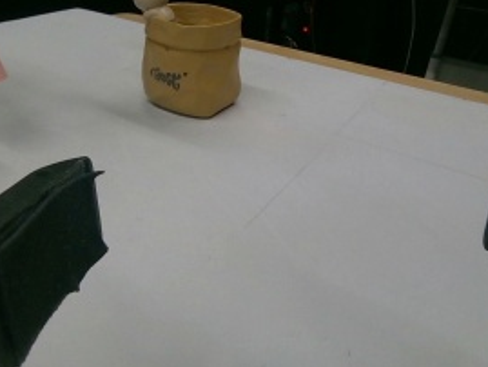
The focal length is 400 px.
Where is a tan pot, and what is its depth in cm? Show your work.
Location: (191, 77)
Opposite edges: (144, 60), (238, 60)
Span in the image = 238 - 144 = 94 px
True span ≈ 7.7 cm
Distance = focal length · true span / span in the image = 400 · 7.7 / 94 = 32.8 cm
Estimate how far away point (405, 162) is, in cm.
28.5
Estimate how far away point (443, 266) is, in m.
0.202
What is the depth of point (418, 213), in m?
0.237
